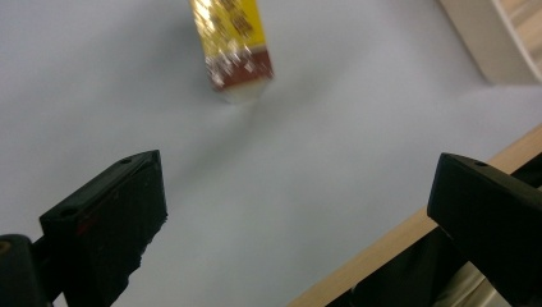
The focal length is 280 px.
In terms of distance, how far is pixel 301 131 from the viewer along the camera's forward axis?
0.226 m

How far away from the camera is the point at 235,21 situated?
9.6 cm

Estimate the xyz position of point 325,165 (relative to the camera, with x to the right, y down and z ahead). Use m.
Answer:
(0.045, 0.010, 0.231)

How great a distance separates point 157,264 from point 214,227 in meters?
0.059

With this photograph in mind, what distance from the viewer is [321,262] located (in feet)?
0.800

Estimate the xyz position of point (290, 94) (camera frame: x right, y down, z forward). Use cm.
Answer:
(1.6, -4.8, 22.1)

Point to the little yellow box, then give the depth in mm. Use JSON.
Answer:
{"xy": [233, 41], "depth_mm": 97}

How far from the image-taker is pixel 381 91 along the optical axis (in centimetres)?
22.5

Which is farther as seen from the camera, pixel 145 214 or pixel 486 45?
pixel 486 45

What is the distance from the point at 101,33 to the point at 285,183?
0.599 ft

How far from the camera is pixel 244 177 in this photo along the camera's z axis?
22.9cm

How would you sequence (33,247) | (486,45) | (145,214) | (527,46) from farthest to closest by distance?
(527,46), (486,45), (145,214), (33,247)

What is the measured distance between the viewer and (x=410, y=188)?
9.38 inches

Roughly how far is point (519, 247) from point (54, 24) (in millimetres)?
285

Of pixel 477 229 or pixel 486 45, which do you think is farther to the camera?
pixel 486 45

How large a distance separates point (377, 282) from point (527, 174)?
0.176m

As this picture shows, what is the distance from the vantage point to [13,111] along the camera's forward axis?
212 millimetres

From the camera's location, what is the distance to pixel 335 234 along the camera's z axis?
0.790 feet
